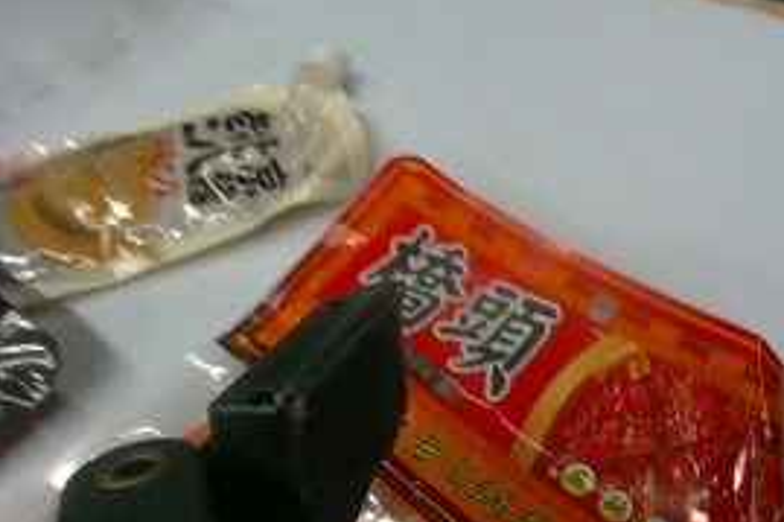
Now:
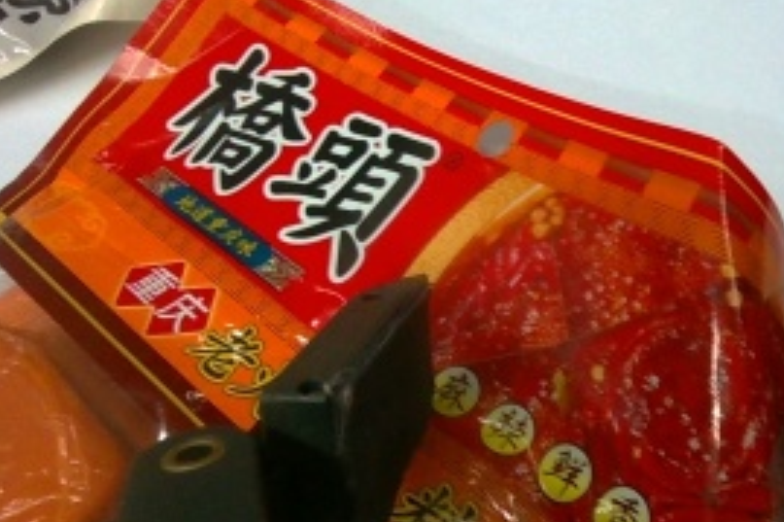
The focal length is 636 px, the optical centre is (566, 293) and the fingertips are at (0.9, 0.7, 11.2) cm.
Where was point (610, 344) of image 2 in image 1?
[685, 455]
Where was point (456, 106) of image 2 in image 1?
[571, 282]
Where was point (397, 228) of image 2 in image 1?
[533, 366]
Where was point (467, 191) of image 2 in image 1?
[582, 343]
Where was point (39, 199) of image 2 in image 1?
[272, 327]
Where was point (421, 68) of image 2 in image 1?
[545, 253]
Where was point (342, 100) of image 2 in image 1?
[488, 271]
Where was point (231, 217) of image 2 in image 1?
[413, 349]
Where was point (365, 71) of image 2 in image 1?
[504, 251]
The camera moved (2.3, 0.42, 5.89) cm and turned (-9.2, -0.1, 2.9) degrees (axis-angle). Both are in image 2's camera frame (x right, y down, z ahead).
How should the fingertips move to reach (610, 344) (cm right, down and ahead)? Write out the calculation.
In image 1: (685, 455)
Lens distortion: small
Without the rotation = (685, 455) rotated by (9.2, 0.1, -2.9) degrees = (688, 344)
Disparity in x = 688 − 610 = 78 px
Pixels from centre = 688 − 566 = 122 px
Depth = (focal length × move right − pixels from centre × move ahead) / disparity = (636 × 2.3 − 122 × 5.89) / 78 = (1462.8 − 718.58) / 78 = 744.22 / 78 = 9.5 cm
Right of the camera = (x − centre x) × depth / focal length = (610 − 566) × 9.5 / 636 = 0.7 cm
Down from the camera = (y − centre y) × depth / focal length = (344 − 293) × 9.5 / 636 = 0.8 cm
Offset = (right, down, depth) − fingertips = (0.7, 0.8, 9.5) − (0.9, 0.7, 11.2) = (-0.2, 0.1, -1.7) cm
Is that point where the fingertips would close? yes
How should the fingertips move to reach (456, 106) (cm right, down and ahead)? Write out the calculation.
In image 1: (571, 282)
Lens distortion: small
Without the rotation = (571, 282) rotated by (9.2, 0.1, -2.9) degrees = (569, 178)
Disparity in x = 569 − 456 = 113 px
Pixels from centre = 569 − 566 = 3 px
Depth = (focal length × move right − pixels from centre × move ahead) / disparity = (636 × 2.3 − 3 × 5.89) / 113 = (1462.8 − 17.67) / 113 = 1445.13 / 113 = 12.8 cm
Right of the camera = (x − centre x) × depth / focal length = (456 − 566) × 12.8 / 636 = -2.2 cm
Down from the camera = (y − centre y) × depth / focal length = (106 − 293) × 12.8 / 636 = -3.8 cm
Offset = (right, down, depth) − fingertips = (-2.2, -3.8, 12.8) − (0.9, 0.7, 11.2) = (-3.1, -4.5, 1.6) cm
Is that point where the fingertips would close? no
